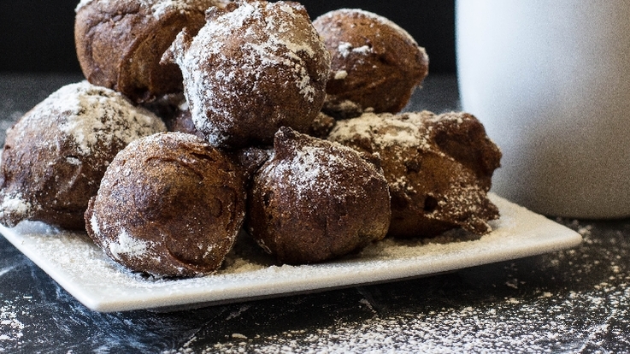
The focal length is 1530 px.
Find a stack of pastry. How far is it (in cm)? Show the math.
Position in the image: (238, 131)
Endpoints: (26, 114), (497, 151)
Apparent span = √((497 − 26)² + (151 − 114)²) = 472 px
True span ≈ 15.8 cm
Depth = focal length × true span / apparent span = 1530 × 15.8 / 472 = 51.2 cm
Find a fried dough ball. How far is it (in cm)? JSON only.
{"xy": [66, 154], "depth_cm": 51.1}
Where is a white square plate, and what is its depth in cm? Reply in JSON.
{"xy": [243, 257], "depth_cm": 50.2}
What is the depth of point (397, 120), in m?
0.53
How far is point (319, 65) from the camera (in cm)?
49.5
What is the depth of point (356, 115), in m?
0.54
